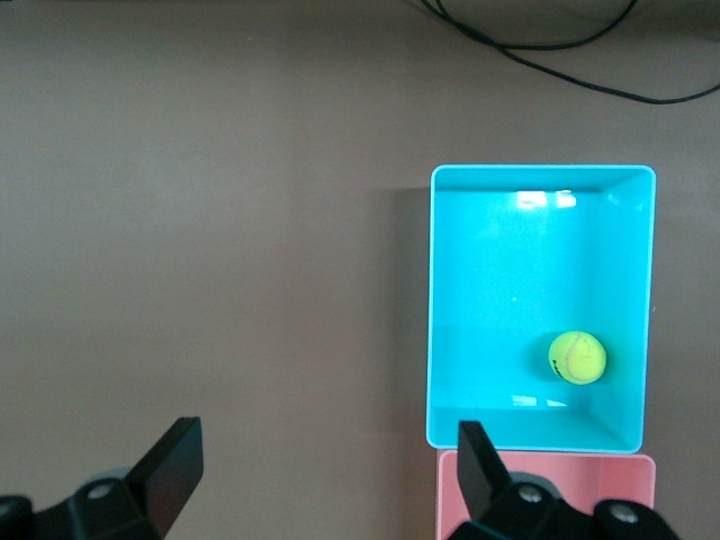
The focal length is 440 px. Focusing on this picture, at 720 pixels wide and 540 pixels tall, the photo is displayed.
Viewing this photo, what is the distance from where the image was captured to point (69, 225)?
24.16 inches

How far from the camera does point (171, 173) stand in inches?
23.68

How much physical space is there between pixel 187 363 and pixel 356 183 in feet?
1.135

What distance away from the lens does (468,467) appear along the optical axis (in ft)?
0.429

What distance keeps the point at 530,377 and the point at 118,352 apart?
57.8cm

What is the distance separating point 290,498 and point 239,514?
3.15 inches

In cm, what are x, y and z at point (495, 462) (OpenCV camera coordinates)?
(3.7, 5.3, 11.9)

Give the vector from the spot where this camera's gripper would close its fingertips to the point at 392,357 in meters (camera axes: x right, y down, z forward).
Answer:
(0.051, 0.057, 0.432)

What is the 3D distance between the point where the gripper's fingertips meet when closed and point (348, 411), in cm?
45.9

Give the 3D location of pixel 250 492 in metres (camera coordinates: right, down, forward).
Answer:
(-0.160, 0.314, 0.617)

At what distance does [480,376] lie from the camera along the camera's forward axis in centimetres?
59.2

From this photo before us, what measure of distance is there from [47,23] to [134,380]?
515 millimetres

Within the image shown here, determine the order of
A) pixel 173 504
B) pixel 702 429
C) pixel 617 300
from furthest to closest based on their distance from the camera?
1. pixel 702 429
2. pixel 617 300
3. pixel 173 504

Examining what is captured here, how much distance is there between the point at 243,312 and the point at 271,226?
4.93 inches

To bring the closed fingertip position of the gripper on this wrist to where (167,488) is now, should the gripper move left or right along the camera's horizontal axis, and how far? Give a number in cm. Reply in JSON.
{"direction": "left", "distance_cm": 4.5}

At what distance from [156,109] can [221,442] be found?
475 mm

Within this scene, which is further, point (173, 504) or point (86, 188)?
point (86, 188)

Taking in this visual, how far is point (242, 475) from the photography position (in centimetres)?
61.6

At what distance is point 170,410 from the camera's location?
0.618 meters

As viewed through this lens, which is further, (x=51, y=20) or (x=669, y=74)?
(x=51, y=20)

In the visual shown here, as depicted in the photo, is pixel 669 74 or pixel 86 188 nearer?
pixel 669 74

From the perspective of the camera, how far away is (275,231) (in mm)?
597

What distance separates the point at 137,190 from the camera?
1.987 feet

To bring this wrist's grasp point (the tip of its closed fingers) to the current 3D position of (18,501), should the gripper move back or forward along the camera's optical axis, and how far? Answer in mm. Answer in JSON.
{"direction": "back", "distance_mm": 60}

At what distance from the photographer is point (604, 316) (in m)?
0.558

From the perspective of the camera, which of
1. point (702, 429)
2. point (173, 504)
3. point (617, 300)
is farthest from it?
point (702, 429)

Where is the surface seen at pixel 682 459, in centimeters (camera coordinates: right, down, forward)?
(43.0, 25.3, 58.0)
